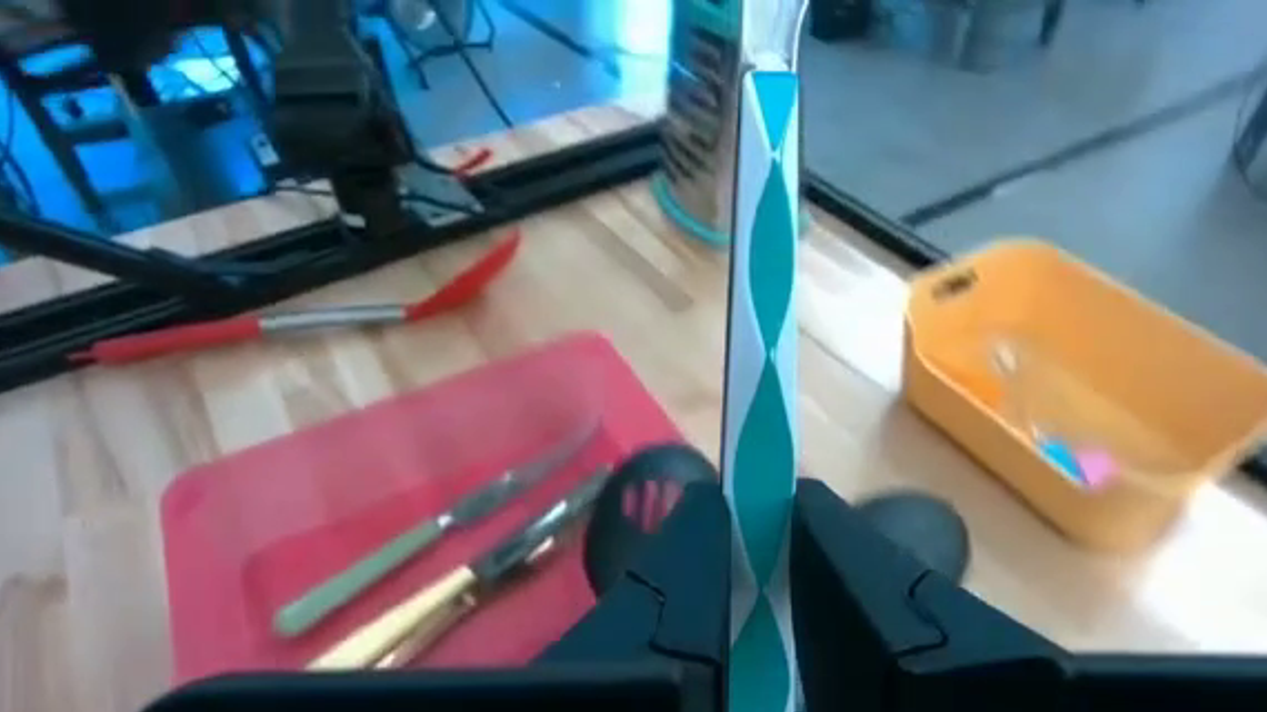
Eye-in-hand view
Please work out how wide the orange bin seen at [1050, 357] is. Roughly 8 inches.
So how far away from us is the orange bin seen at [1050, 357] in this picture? Roughly 21 inches.
